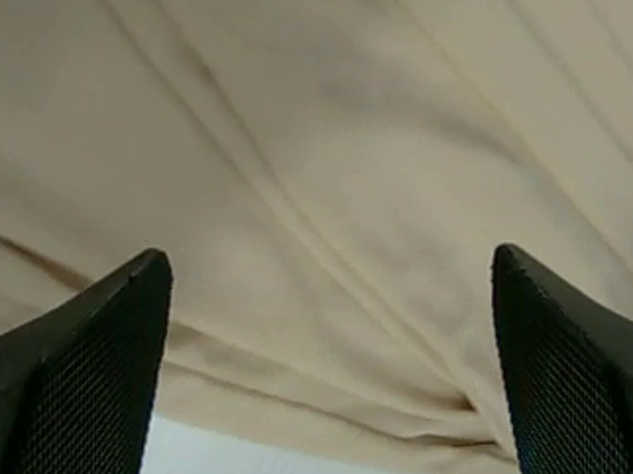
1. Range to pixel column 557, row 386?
Its depth is about 4.1 inches.
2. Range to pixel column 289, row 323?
Its depth is about 10.0 inches.
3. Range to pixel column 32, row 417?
Its depth is about 3.3 inches.
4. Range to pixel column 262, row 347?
Its depth is about 9.9 inches.
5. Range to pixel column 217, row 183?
Its depth is about 8.4 inches.
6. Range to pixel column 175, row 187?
Its depth is about 8.1 inches.
